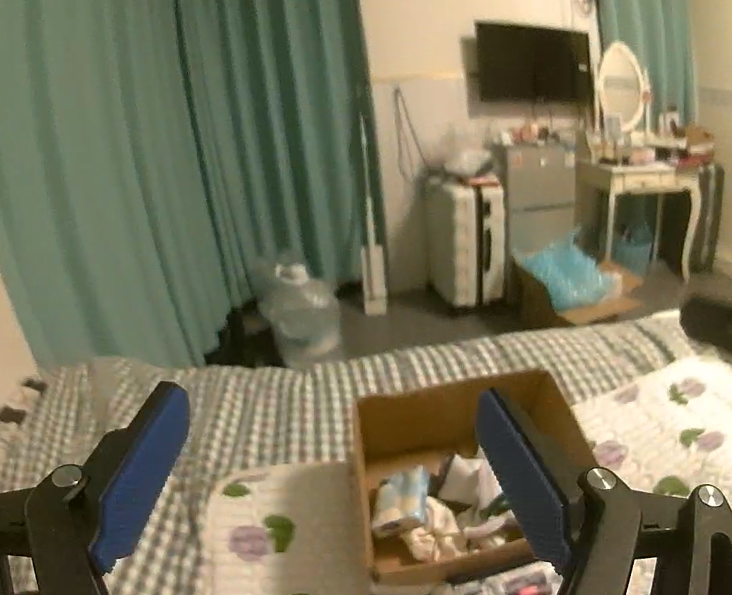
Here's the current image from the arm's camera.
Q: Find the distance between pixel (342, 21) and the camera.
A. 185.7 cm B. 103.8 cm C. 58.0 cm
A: A. 185.7 cm
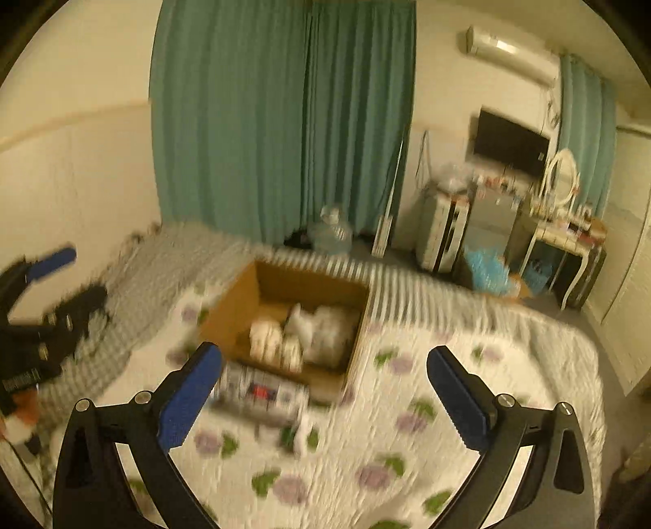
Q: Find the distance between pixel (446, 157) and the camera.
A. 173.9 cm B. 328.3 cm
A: A. 173.9 cm
